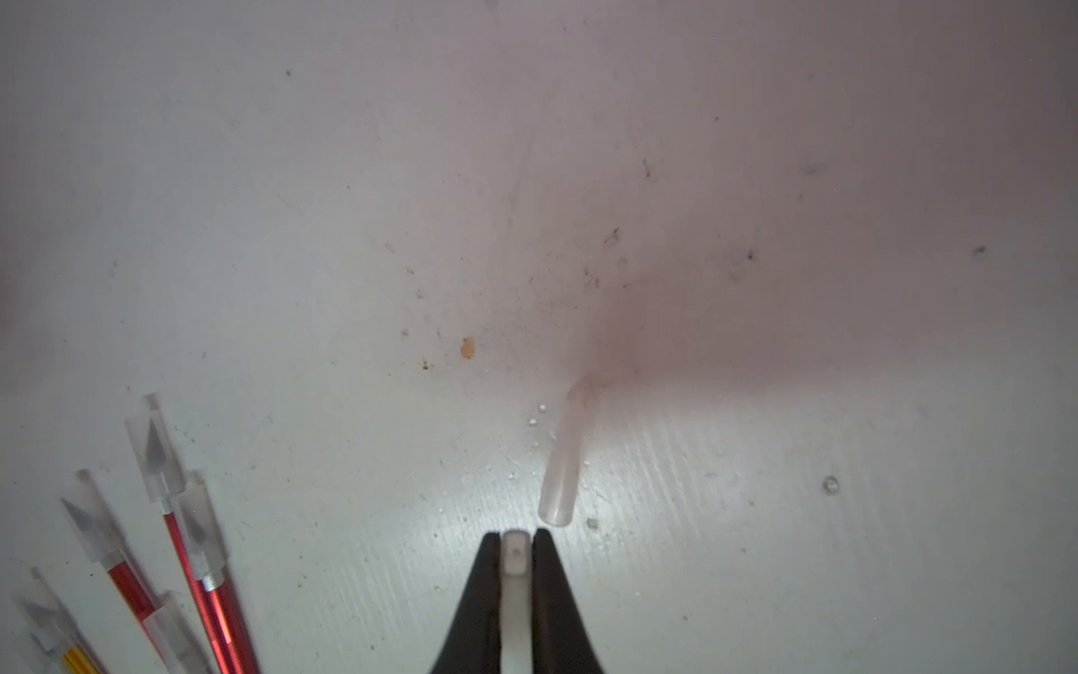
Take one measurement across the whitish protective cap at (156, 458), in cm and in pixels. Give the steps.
True span ≈ 4.1 cm
Edge pixels: (141, 414), (169, 496)
Span in pixels = sqrt((169 - 141)^2 + (496 - 414)^2) = 87 px
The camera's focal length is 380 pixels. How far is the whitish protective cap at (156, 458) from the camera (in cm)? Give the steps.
Depth = focal length * true span / span in pixels = 380 * 4.1 / 87 = 17.9 cm
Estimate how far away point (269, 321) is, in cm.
16.6
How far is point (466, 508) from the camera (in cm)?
15.6
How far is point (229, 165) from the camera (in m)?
0.159
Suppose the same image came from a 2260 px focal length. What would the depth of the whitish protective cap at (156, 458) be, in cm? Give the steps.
Depth = focal length * true span / span in pixels = 2260 * 4.1 / 87 = 106.5 cm
